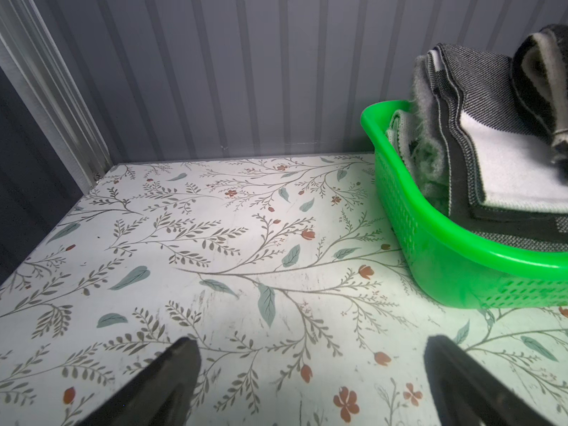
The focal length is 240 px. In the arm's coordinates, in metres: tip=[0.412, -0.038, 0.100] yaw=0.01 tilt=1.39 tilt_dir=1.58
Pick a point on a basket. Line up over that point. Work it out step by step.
Basket: pixel (469, 271)
Where the gripper would land: (310, 421)
Offset right in the picture ≈ 0.107 m
Offset up in the picture ≈ 0.060 m
Picture right, in the arm's axes = (cos(yaw), sin(yaw)) = (cos(0.01), sin(0.01)) = (1.000, 0.010)
Picture up, in the arm's axes = (-sin(yaw), cos(yaw)) = (-0.010, 1.000)
Move = offset right * picture right + offset up * picture up = 0.107 * (1.000, 0.010) + 0.060 * (-0.010, 1.000) = (0.106, 0.061) m
New position = tip + move = (0.412, -0.038) + (0.106, 0.061) = (0.518, 0.023) m
Distance to move = sqrt(0.106^2 + 0.061^2) = 0.122 m
Already lined up (within 0.02 m)? 0.122 >= 0.02, so no
